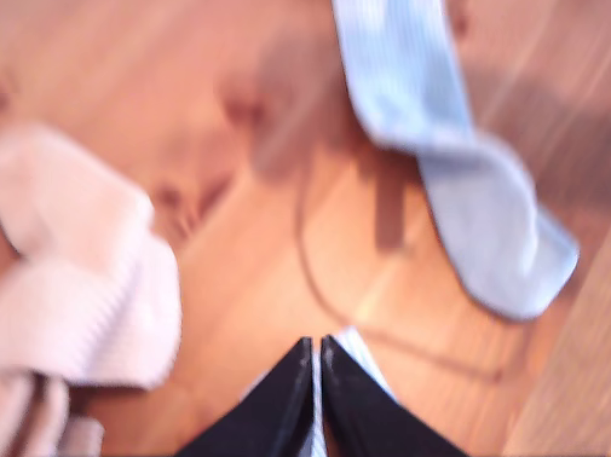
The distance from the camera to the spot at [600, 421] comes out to 27.0 cm.
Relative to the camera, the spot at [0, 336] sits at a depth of 18.6 cm.
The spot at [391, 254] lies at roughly 29.2 cm from the camera.
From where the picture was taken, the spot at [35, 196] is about 24.0 cm away.
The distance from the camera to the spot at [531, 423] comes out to 26.7 cm.
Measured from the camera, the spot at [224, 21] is 33.6 cm away.
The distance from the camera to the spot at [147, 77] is 31.8 cm.
